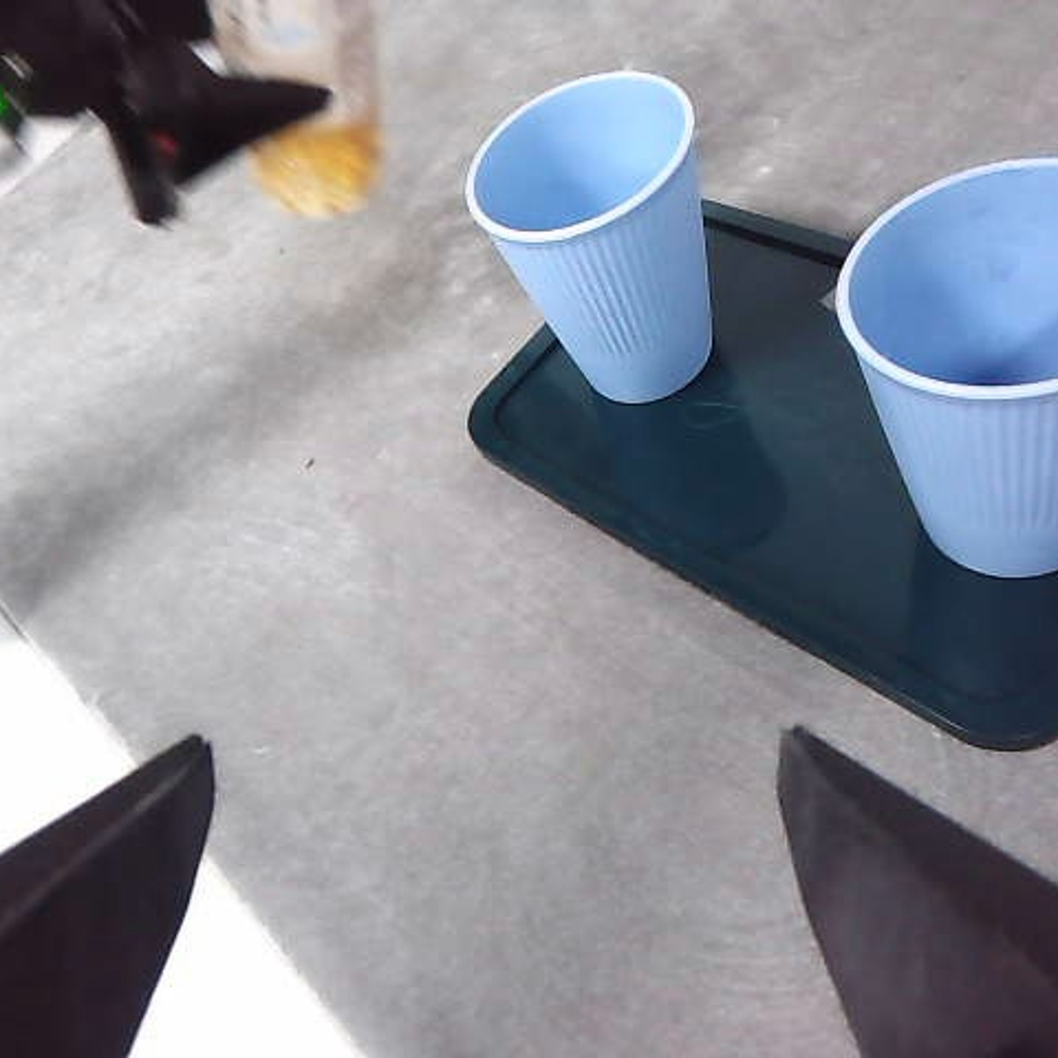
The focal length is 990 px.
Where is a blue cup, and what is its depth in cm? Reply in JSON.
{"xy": [585, 186], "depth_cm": 39.2}
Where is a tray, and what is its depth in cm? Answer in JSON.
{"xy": [754, 483], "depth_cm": 37.4}
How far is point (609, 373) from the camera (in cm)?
40.1
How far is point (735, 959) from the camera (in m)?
0.29
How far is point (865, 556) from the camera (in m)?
0.34
